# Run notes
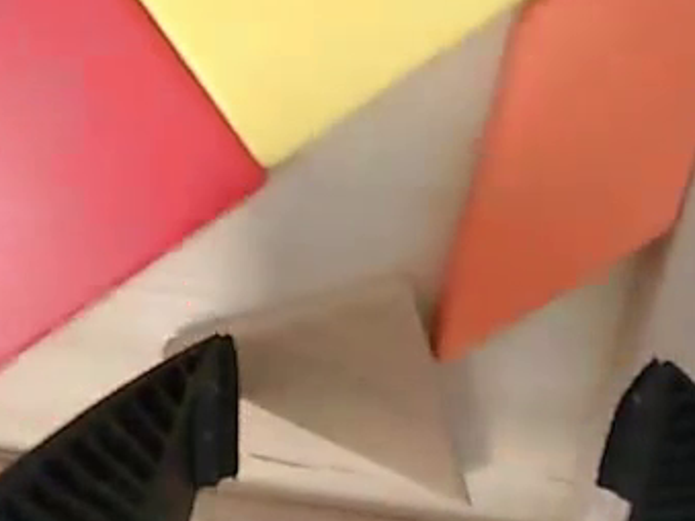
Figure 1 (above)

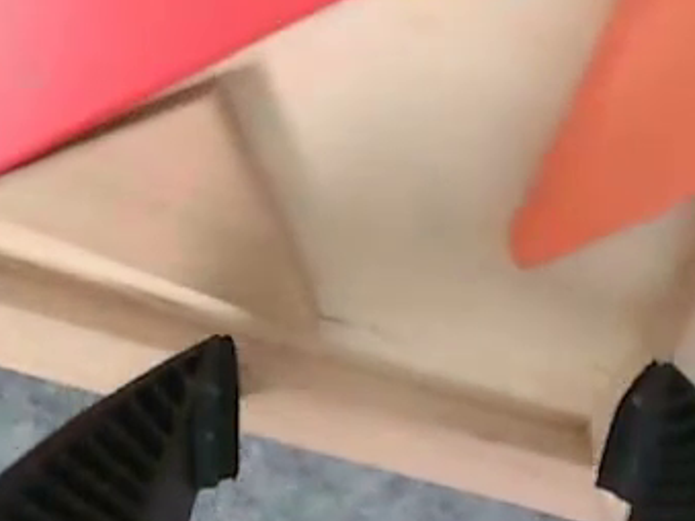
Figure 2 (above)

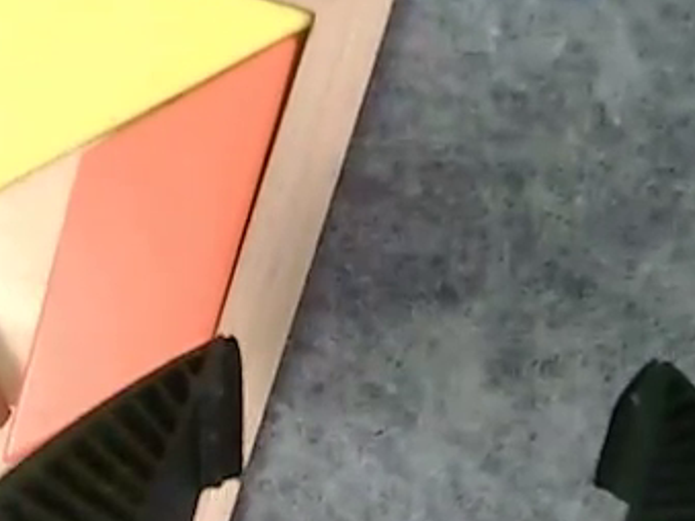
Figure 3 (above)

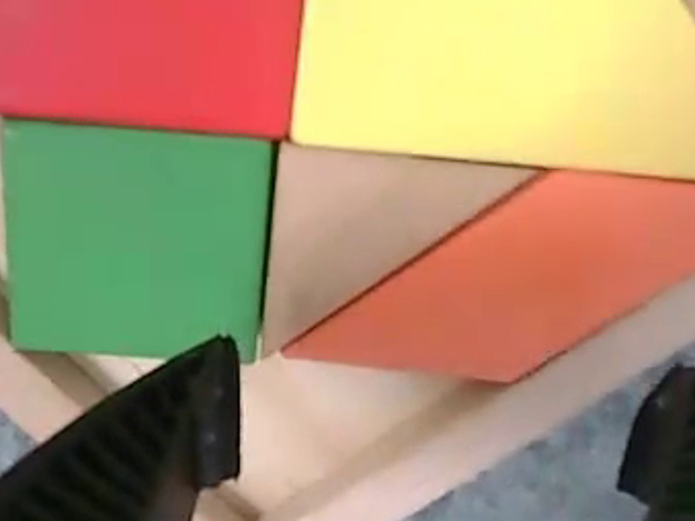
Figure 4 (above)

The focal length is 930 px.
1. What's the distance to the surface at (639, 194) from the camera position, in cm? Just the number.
13.8
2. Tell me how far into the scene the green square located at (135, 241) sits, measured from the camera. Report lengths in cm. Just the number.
13.5
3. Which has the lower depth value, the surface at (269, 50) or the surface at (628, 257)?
surface at (269, 50)
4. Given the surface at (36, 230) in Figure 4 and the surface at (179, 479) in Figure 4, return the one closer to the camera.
surface at (179, 479) in Figure 4
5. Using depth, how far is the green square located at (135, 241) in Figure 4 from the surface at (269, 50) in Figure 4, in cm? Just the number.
3.5
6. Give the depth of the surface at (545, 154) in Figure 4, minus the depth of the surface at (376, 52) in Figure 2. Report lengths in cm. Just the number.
2.3
